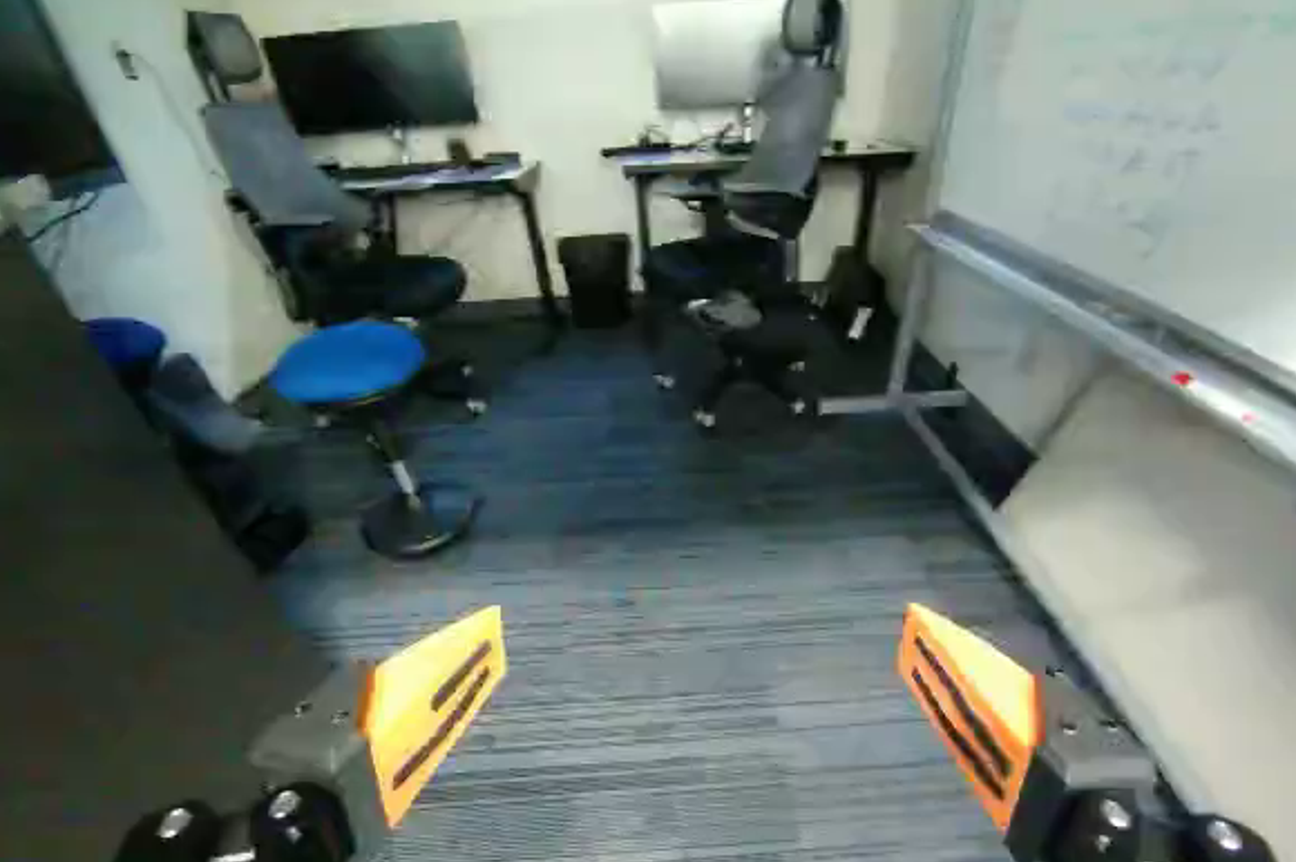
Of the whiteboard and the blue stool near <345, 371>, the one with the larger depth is the blue stool.
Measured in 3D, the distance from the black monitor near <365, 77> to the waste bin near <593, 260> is 1.17 meters.
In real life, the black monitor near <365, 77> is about 0.80 meters long.
